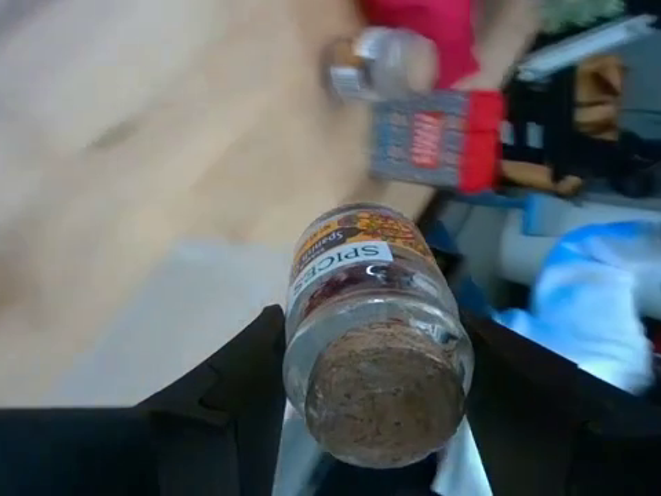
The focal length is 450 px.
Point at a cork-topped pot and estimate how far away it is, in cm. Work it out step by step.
Location: (378, 331)
Edges: (287, 336), (466, 336)
Apparent size = 466 − 287 = 179 px
Real size ≈ 3.4 cm
Depth = focal length × real size / apparent size = 450 × 3.4 / 179 = 8.5 cm
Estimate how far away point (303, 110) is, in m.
0.260
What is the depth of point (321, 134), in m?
0.276
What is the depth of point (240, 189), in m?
0.237
